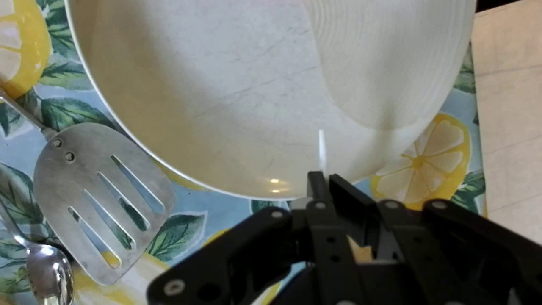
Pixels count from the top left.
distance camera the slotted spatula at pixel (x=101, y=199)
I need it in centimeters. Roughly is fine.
19 centimeters.
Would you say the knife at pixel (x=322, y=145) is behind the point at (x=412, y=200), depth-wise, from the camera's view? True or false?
False.
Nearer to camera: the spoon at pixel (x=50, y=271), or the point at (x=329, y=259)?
The point at (x=329, y=259).
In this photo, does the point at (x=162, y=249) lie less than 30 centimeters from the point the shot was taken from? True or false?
True.
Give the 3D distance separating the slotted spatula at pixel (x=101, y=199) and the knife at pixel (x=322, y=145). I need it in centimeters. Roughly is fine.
14 centimeters.
